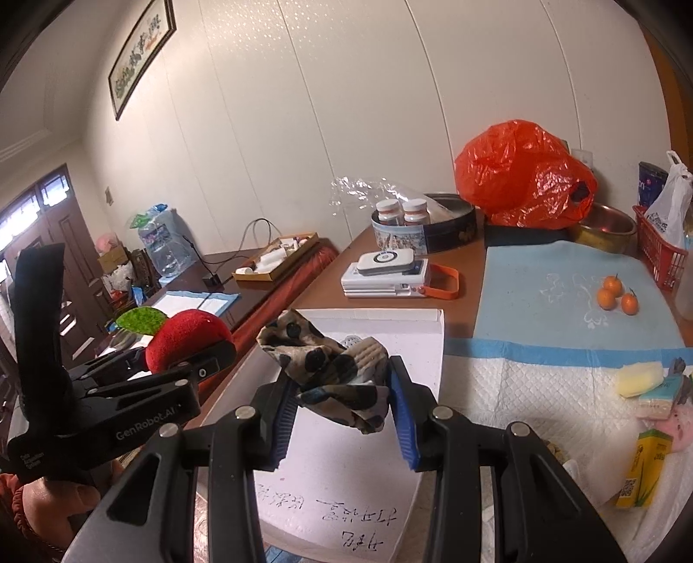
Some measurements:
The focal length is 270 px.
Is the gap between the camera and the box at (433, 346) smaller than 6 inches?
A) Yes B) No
B)
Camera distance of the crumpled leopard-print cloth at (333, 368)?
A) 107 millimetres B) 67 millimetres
A)
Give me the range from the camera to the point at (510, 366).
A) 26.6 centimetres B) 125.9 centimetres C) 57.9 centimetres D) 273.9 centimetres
A)
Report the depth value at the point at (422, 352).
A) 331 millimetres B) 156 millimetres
A)
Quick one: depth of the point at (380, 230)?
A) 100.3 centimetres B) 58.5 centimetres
B)
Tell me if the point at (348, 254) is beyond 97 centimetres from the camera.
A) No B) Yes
A)
